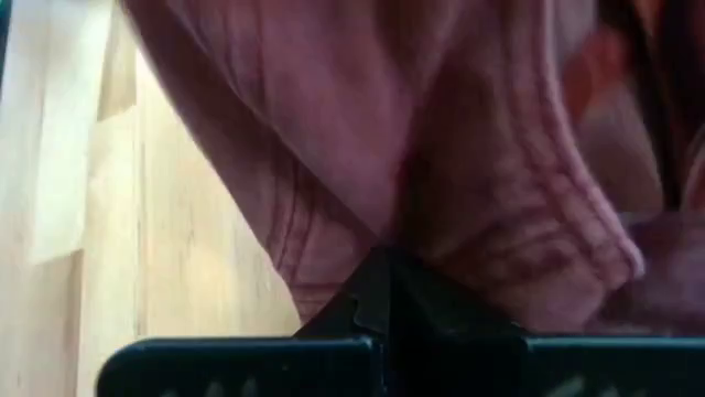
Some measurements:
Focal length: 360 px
### Which is further into the scene, the spot at (465,293) or the spot at (337,189)? Answer in a sentence.
The spot at (337,189) is deeper.

### The spot at (150,223) or the spot at (534,63), farther from camera? Answer in a sentence.
I think the spot at (150,223).

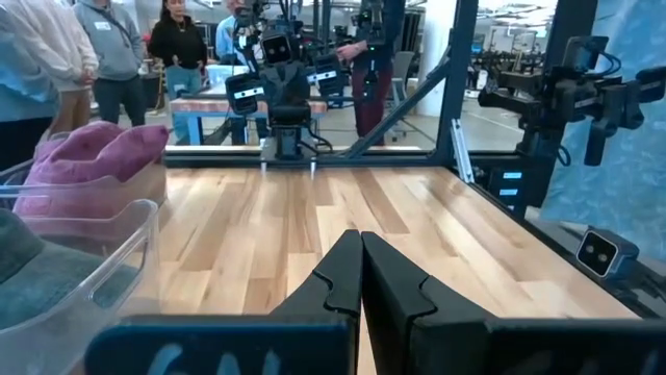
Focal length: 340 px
### Which is further into the scene, the spot at (462,41) or the spot at (98,263)? Answer in a sentence.
The spot at (462,41) is deeper.

### The spot at (635,163) or the spot at (112,215), farther from camera? Answer in a sentence.
I think the spot at (635,163).

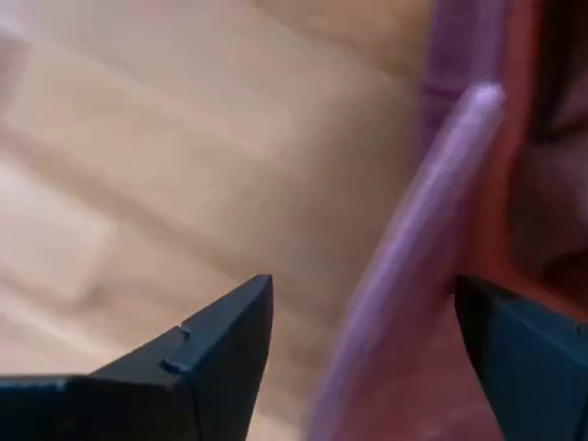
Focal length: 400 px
### Which is further into the scene, the spot at (317,92) or the spot at (559,331)? Answer in a sentence.
The spot at (317,92) is deeper.

### The spot at (520,222) or the spot at (86,289), farther from camera? Answer in a sentence.
I think the spot at (86,289).

